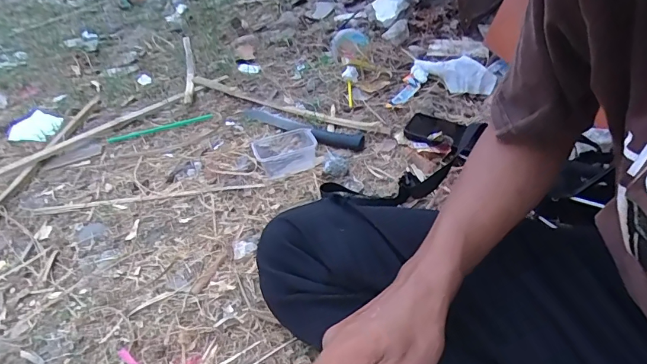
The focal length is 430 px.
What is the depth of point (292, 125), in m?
0.829
